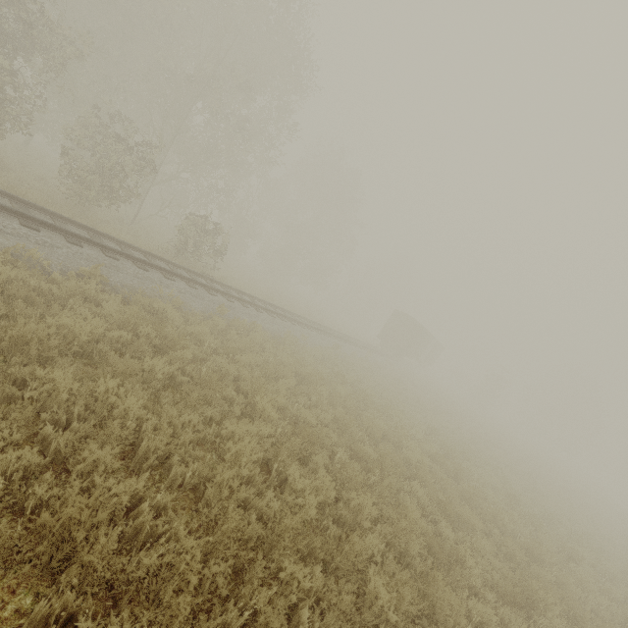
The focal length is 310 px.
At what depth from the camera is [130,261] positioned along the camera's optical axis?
34.3 ft

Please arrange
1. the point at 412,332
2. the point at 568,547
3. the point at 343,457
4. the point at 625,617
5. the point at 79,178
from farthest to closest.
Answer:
the point at 412,332
the point at 79,178
the point at 568,547
the point at 625,617
the point at 343,457

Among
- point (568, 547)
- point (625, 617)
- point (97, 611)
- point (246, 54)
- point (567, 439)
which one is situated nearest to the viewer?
point (97, 611)

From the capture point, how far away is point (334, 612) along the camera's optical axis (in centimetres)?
378

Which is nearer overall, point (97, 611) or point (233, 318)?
point (97, 611)

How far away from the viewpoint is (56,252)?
793cm

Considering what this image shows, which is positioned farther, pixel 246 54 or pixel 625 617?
pixel 246 54

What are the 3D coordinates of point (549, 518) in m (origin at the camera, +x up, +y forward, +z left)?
(-8.33, 12.79, -9.57)

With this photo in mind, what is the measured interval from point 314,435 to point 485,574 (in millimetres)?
4507

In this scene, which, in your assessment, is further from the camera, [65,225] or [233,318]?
[233,318]

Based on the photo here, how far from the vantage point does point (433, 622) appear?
4590 mm

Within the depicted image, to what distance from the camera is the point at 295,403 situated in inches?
332

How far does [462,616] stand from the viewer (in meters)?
4.56

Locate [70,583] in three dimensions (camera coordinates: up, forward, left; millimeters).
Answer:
(-2270, 2646, 2055)

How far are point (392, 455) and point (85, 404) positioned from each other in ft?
24.4

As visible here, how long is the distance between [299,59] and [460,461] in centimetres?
2474

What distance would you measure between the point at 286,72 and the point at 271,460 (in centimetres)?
2582

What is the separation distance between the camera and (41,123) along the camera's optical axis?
798 inches

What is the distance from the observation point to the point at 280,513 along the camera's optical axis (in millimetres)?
4734
